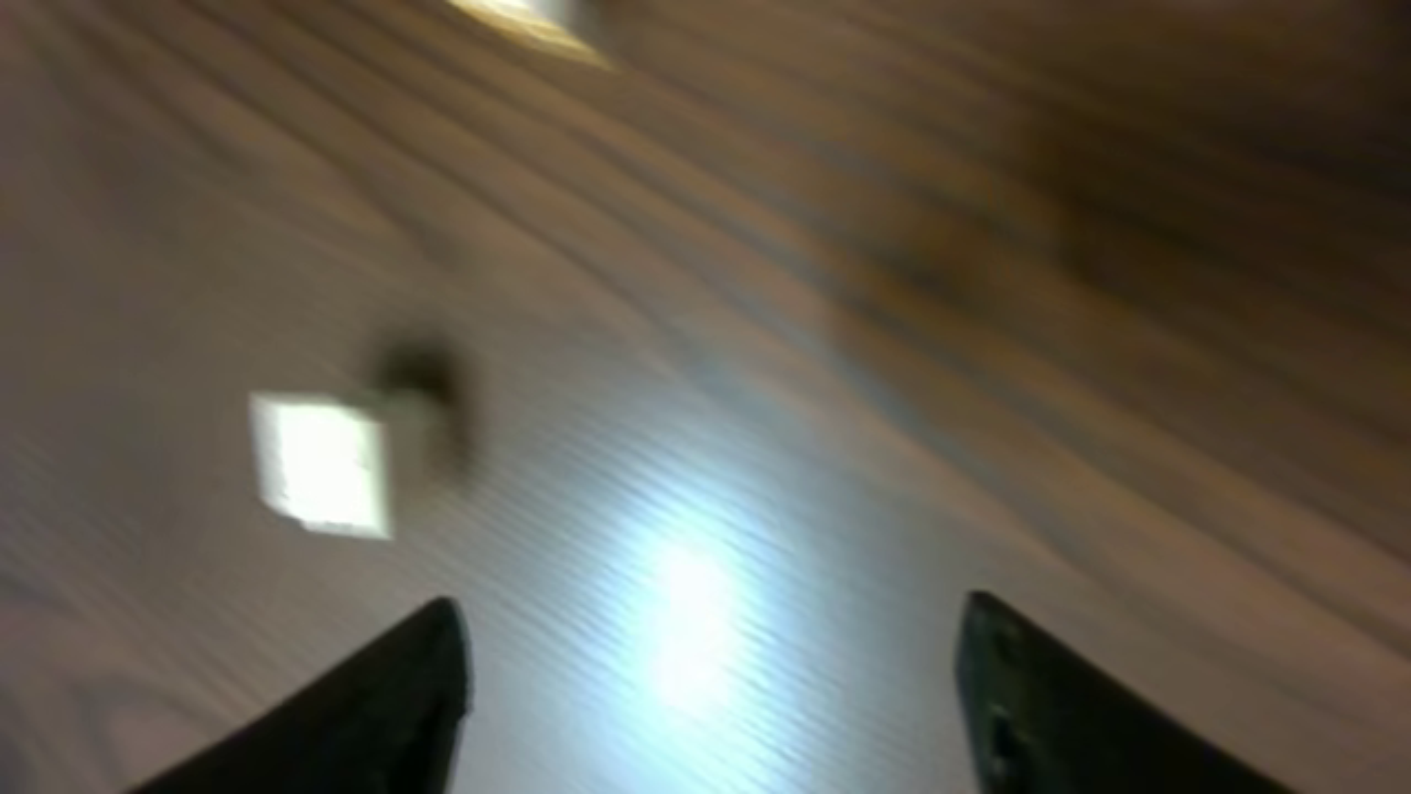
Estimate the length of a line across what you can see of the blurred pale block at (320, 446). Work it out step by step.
True size ≈ 3.5 cm
Edge pixels: (320, 398), (320, 532)
Size in pixels = 532 − 398 = 134 px
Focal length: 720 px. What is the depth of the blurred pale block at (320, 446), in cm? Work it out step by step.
Depth = focal length × true size / size in pixels = 720 × 3.5 / 134 = 18.8 cm
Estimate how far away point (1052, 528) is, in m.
0.156
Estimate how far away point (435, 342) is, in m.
0.201
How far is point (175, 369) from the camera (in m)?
0.235
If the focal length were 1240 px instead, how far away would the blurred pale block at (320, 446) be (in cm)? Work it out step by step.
Depth = focal length × true size / size in pixels = 1240 × 3.5 / 134 = 32.4 cm
